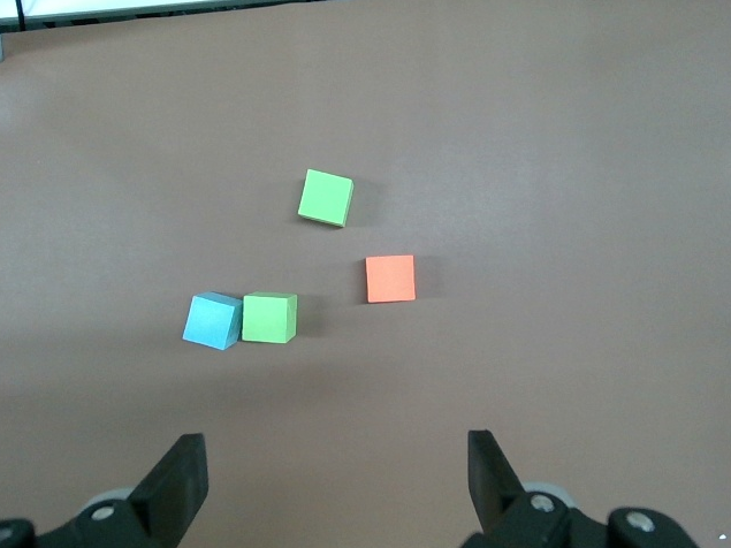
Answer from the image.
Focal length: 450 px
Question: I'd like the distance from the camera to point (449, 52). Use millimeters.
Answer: 622

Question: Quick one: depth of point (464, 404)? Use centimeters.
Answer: 64.8

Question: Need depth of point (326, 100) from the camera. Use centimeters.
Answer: 63.3

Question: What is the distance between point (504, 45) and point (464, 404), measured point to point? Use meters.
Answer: 0.514

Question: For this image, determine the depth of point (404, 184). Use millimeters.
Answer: 636

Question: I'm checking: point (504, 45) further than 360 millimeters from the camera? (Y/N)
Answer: Y

